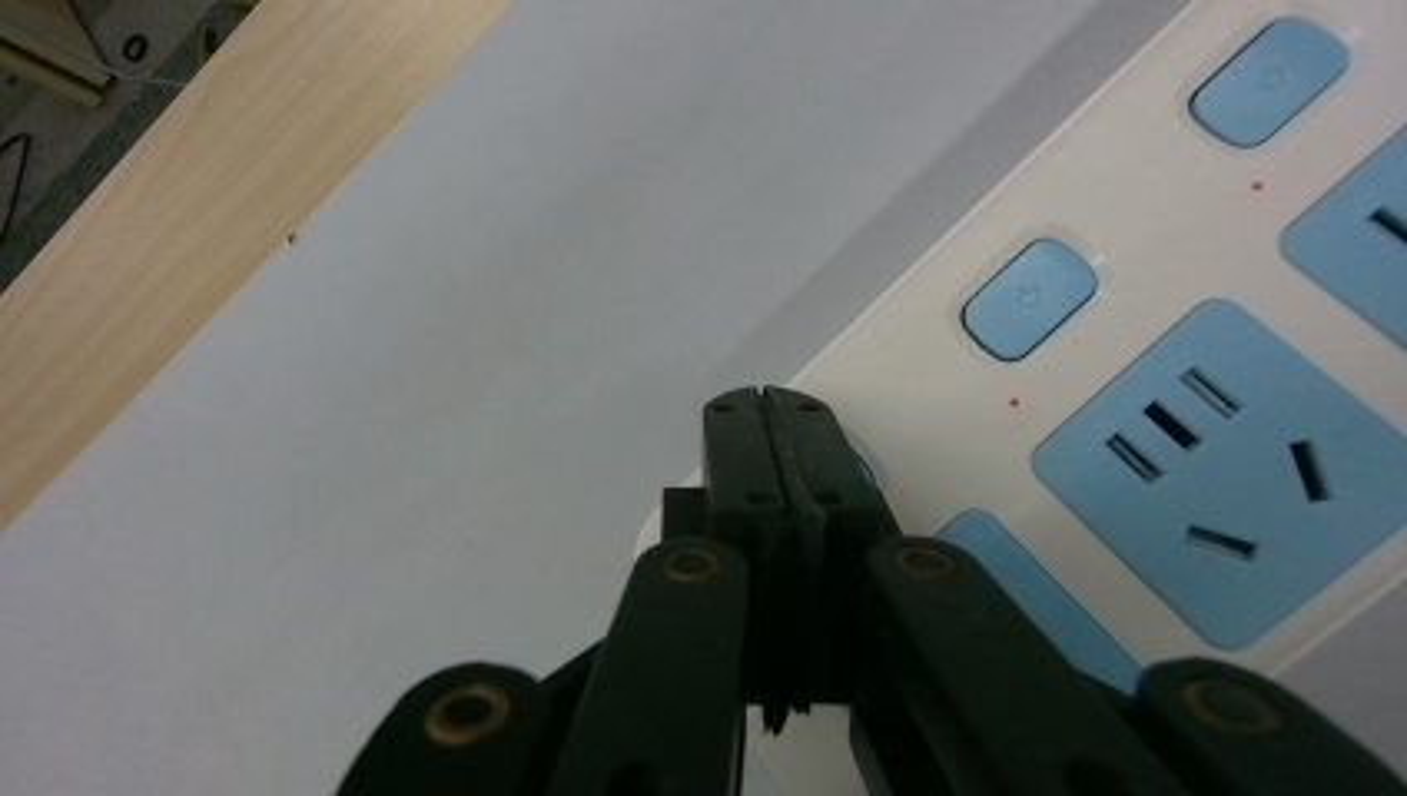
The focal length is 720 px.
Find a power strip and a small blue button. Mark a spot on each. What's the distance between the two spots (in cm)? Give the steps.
Power strip: pixel (1110, 389), depth: about 9.8 cm
Small blue button: pixel (1272, 77), depth: about 9.7 cm
Difference across the image: about 4.8 cm
Depth difference = 9.8 - 9.7 = 0.1 cm
Straight-line distance = sqrt(difference across the image^2 + depth difference^2) = sqrt(4.8^2 + 0.1^2) = 4.8 cm
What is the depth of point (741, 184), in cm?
15.2
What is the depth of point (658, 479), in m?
0.148
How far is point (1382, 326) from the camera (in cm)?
9.0
